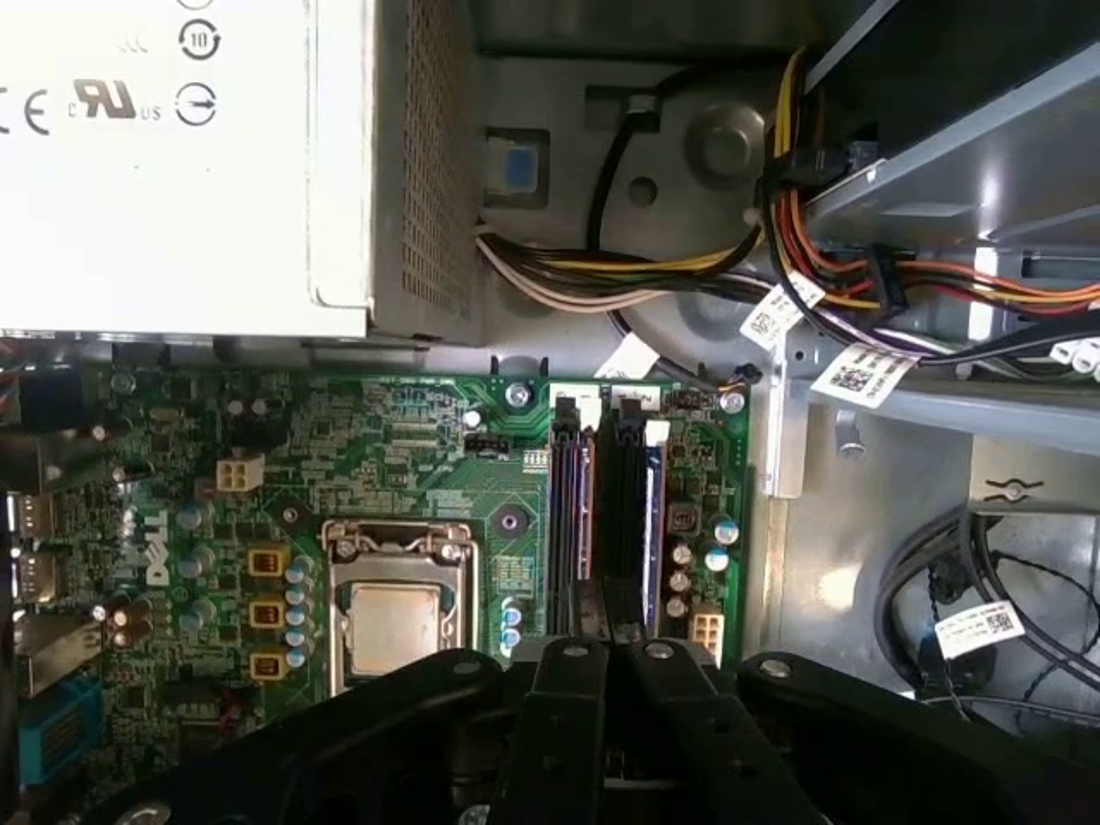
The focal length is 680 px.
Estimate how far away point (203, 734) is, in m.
0.238
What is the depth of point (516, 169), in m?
0.230
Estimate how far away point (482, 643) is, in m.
0.238
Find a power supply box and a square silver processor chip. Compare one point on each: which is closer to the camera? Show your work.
Power supply box: at (227, 167), depth ≈ 8.2 cm
Square silver processor chip: at (396, 617), depth ≈ 23.1 cm
Compare the depths: 8.2 < 23.1
Closer to the camera: power supply box
